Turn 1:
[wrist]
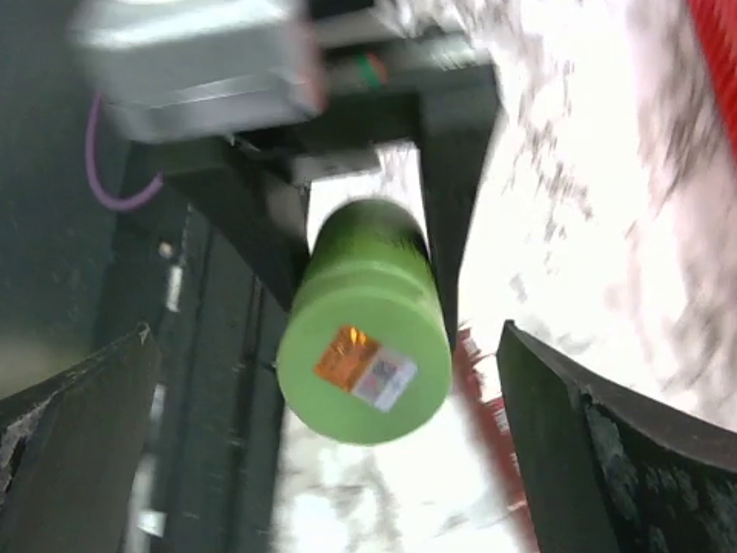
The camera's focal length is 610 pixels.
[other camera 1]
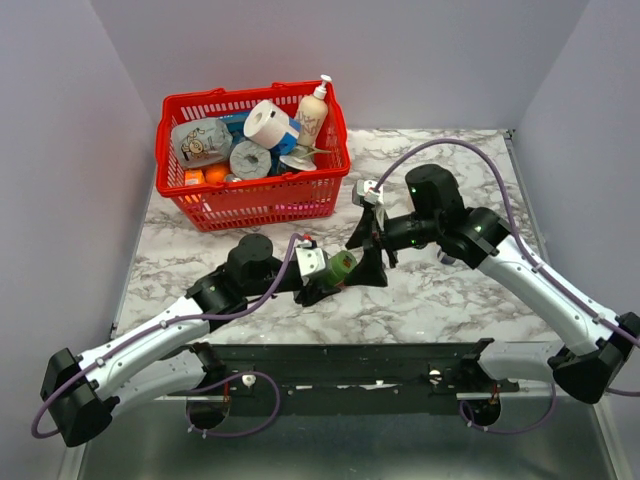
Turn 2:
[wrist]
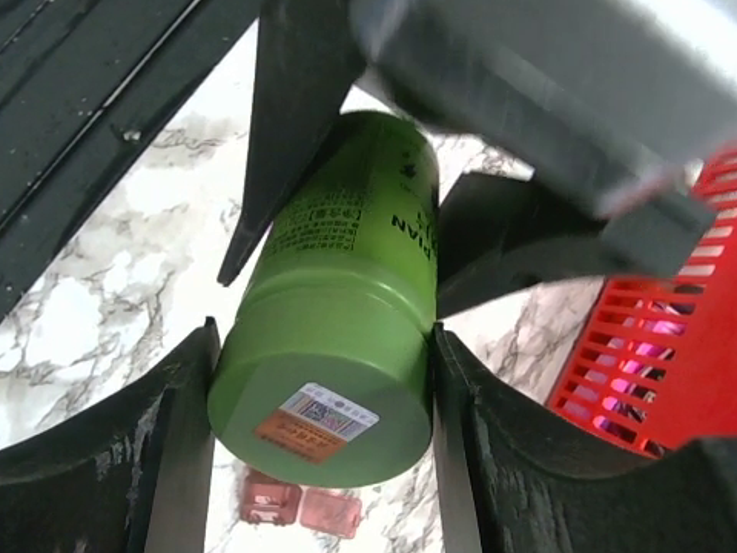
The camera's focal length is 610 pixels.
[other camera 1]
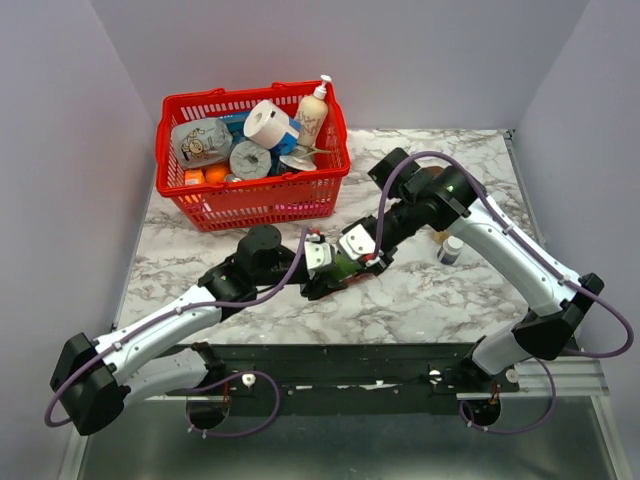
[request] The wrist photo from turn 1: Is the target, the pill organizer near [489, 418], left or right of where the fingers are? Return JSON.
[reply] {"answer": "right"}
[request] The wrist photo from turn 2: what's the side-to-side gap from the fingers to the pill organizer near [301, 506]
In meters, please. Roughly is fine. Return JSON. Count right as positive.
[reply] {"right_m": -0.03}
